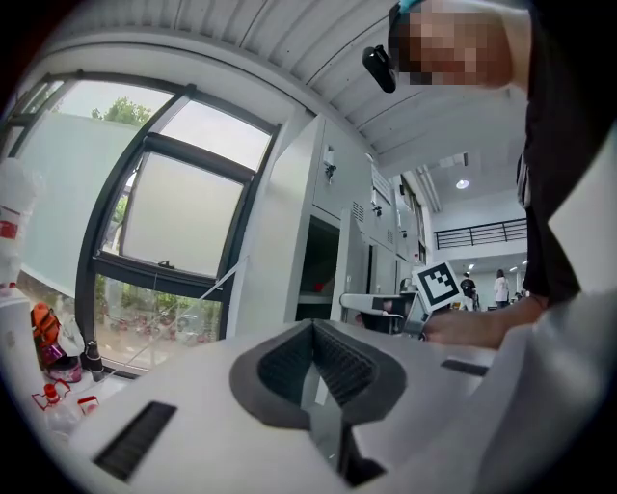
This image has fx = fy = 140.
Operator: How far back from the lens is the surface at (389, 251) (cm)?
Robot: 65.2 cm
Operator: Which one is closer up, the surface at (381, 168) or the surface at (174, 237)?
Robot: the surface at (174, 237)
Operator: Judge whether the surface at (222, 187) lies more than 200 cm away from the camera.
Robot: no
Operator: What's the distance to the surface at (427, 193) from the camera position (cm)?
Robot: 382.1 cm
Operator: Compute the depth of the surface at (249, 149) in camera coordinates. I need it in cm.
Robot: 105.8 cm
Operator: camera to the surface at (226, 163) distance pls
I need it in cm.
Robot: 90.0 cm
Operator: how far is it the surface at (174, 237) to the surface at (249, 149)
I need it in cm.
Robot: 91.9 cm
